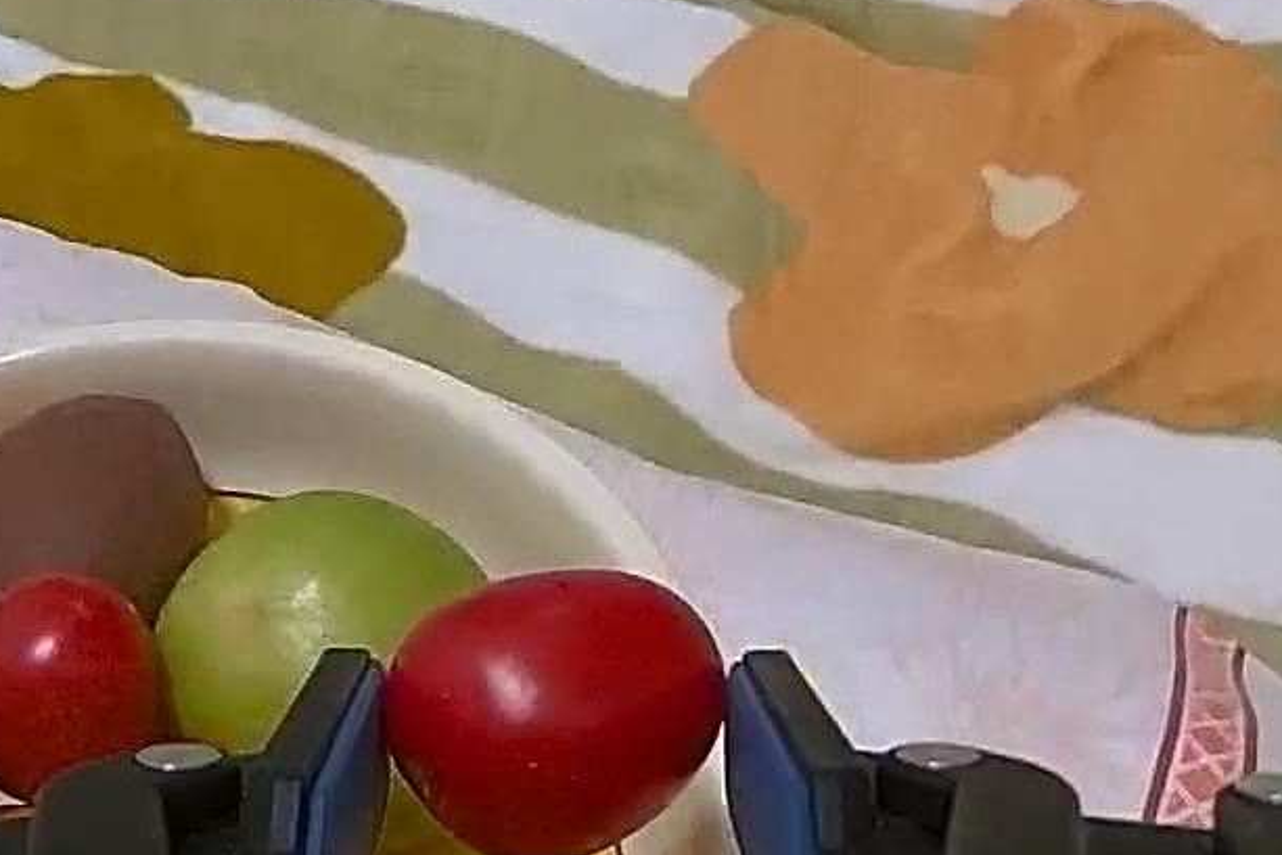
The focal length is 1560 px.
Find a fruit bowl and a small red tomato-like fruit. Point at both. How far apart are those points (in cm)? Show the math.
Fruit bowl: pixel (283, 414), depth ~ 26.3 cm
Small red tomato-like fruit: pixel (548, 707), depth ~ 13.4 cm
Gap across the image ~ 4.8 cm
Depth gap = 26.3 - 13.4 = 12.9 cm
Distance = sqrt(gap across the image**2 + depth gap**2) = sqrt(4.8**2 + 12.9**2) = 13.8 cm
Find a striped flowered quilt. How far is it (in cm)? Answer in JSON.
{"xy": [1247, 93], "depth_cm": 57.2}
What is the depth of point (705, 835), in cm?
20.4
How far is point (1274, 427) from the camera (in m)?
0.490
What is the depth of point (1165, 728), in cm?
24.0
